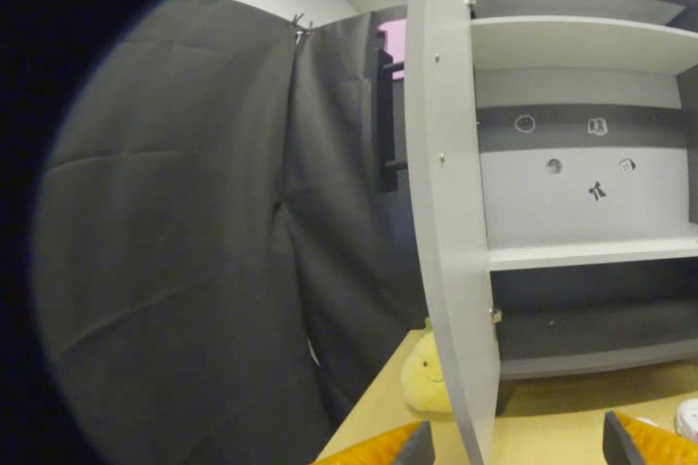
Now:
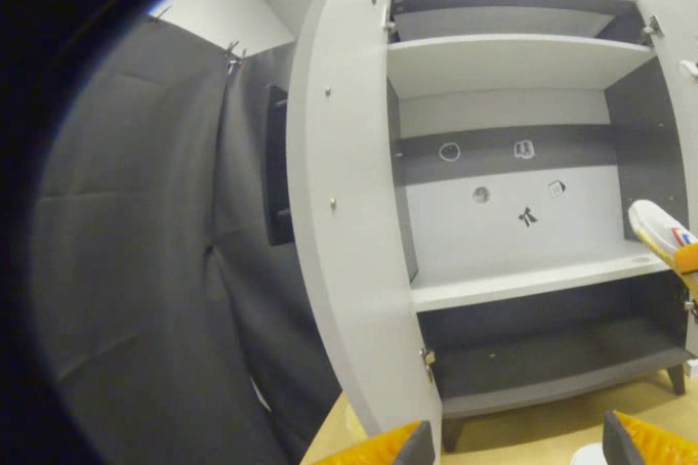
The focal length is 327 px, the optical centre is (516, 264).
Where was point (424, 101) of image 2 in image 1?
[500, 75]
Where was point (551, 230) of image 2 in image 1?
[619, 206]
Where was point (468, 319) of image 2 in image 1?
[536, 283]
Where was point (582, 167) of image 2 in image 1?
[653, 148]
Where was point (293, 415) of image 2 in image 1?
[343, 373]
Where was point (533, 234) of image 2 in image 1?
[601, 207]
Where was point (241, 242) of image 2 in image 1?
[309, 200]
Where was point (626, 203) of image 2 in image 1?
[693, 186]
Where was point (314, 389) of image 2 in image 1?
[366, 348]
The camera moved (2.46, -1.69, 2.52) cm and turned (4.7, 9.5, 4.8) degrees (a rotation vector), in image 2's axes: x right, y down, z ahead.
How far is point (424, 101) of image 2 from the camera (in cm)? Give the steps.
Match in image 1: (500, 75)
Lens distortion: too large to triangulate
Depth by eye ≈ 58.1 cm
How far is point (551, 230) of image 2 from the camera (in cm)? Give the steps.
Match in image 1: (619, 206)
Lens distortion: too large to triangulate
Depth by eye ≈ 67.5 cm
